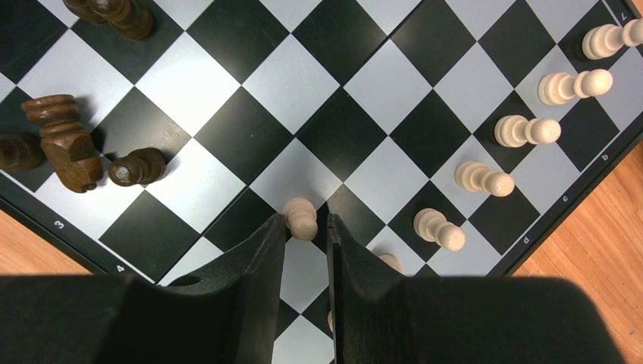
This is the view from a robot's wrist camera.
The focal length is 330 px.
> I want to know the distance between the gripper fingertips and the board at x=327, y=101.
about 6 cm
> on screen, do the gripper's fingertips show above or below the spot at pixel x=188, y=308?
above
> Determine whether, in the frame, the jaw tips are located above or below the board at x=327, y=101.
below
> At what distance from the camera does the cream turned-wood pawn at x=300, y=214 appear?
about 14 cm
